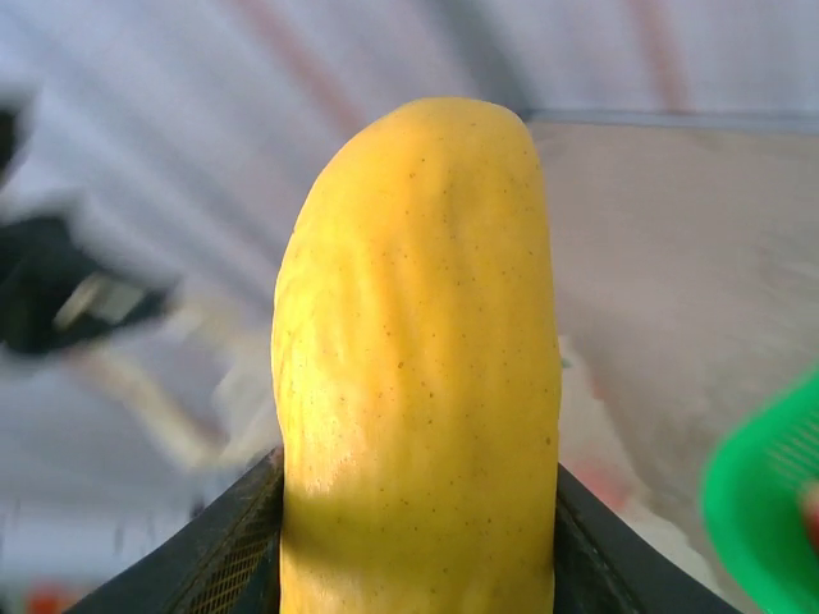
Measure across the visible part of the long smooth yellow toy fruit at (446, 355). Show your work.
Actual size ~ 5.0 cm
Edge pixels: (271, 355), (558, 355)
Apparent size = 558 - 271 = 287 px
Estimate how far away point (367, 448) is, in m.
0.08
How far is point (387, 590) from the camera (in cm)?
7.6
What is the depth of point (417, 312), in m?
0.08
